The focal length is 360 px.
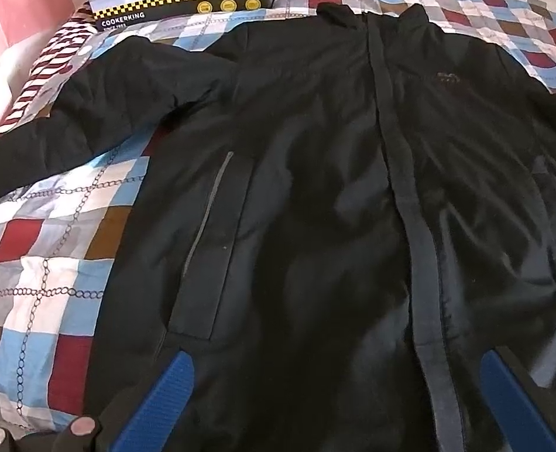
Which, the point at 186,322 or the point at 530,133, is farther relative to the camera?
the point at 530,133

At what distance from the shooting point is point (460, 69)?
0.46 metres

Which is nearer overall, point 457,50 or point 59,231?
point 59,231

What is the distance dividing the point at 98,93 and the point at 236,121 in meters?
0.21

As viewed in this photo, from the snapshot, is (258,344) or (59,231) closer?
(258,344)

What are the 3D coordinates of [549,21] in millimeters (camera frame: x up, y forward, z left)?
(583, 654, -702)

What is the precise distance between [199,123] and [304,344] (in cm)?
27.0

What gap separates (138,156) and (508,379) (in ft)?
1.42

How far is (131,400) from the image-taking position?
0.08 m

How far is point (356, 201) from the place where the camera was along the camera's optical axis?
29.9 centimetres

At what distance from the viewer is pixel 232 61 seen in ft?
1.48

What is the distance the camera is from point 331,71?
456 mm

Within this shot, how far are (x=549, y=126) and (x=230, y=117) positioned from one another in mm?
410

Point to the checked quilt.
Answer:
(17, 275)

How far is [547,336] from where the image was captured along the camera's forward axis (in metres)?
0.20

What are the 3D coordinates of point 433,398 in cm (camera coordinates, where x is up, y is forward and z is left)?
(-10.3, 18.3, -9.0)

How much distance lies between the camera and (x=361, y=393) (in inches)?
7.71

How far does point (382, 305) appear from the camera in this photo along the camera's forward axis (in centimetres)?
23.5
